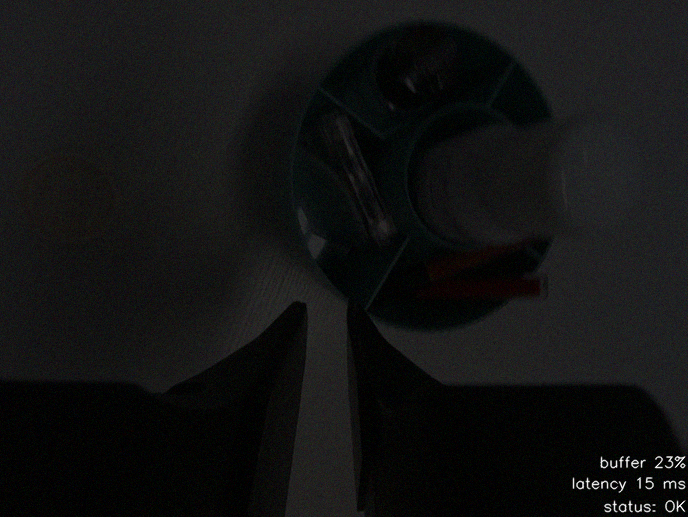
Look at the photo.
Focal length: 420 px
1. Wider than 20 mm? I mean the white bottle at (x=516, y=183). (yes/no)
Yes.
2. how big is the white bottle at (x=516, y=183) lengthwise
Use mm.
About 76 mm.
